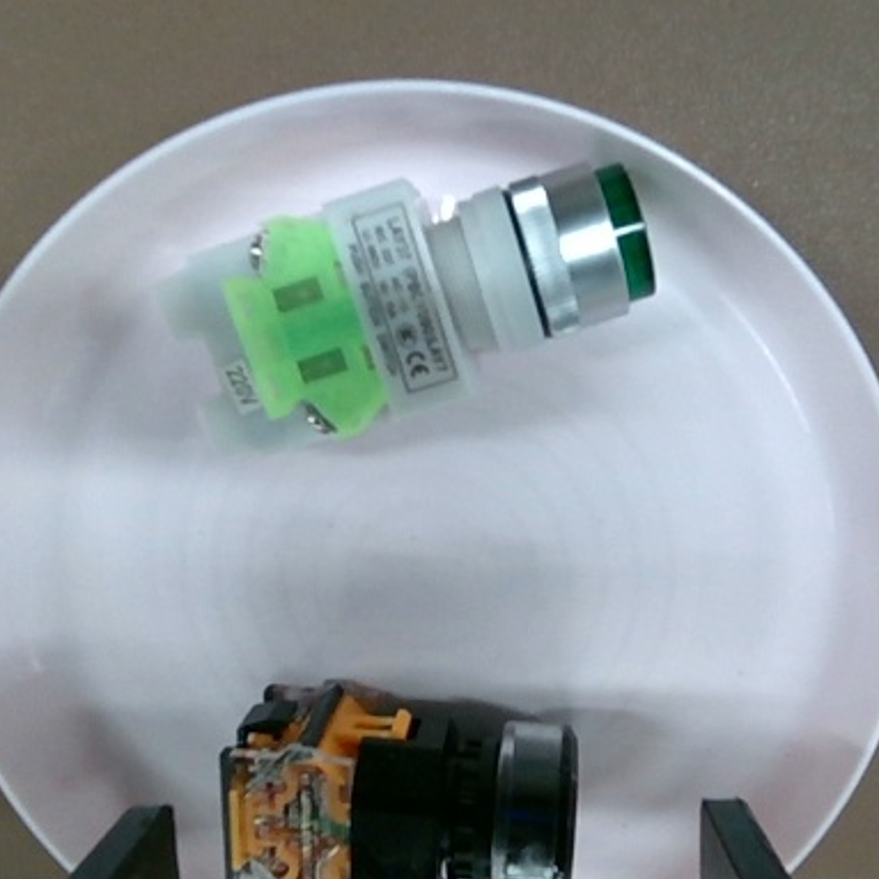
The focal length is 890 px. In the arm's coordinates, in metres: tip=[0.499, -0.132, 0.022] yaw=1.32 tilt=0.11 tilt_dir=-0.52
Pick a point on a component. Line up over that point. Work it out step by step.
Component: pixel (366, 802)
Going straight down, the gripper lands at: (437, 818)
Offset right in the image: about -0.013 m
Offset up in the image: about 0.003 m
Image right, in the arm's axes = (cos(yaw), sin(yaw)) = (cos(1.32), sin(1.32)) = (0.248, 0.969)
Image up, in the arm's axes = (-sin(yaw), cos(yaw)) = (-0.969, 0.248)
Move = offset right * image right + offset up * image up = -0.013 * (0.248, 0.969) + 0.003 * (-0.969, 0.248) = (-0.006, -0.012) m
Target = tip + move = (0.499, -0.132) + (-0.006, -0.012) = (0.493, -0.144) m
Distance to move = sqrt((-0.006)^2 + (-0.012)^2) = 0.013 m
Lined up before the move (within 0.02 m)? 0.013 < 0.02, so yes
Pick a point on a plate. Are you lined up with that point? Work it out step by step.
Plate: pixel (646, 547)
Going straight down, the gripper lands at: (437, 818)
Offset right in the image: about 0.040 m
Offset up in the image: about 0.044 m
Image right, in the arm's axes = (cos(yaw), sin(yaw)) = (cos(1.32), sin(1.32)) = (0.248, 0.969)
Image up, in the arm's axes = (-sin(yaw), cos(yaw)) = (-0.969, 0.248)
Move = offset right * image right + offset up * image up = 0.040 * (0.248, 0.969) + 0.044 * (-0.969, 0.248) = (-0.033, 0.050) m
Target = tip + move = (0.499, -0.132) + (-0.033, 0.050) = (0.466, -0.082) m
Distance to move = sqrt((-0.033)^2 + 0.050^2) = 0.060 m
Lined up (within 0.02 m)? 0.060 >= 0.02, so no
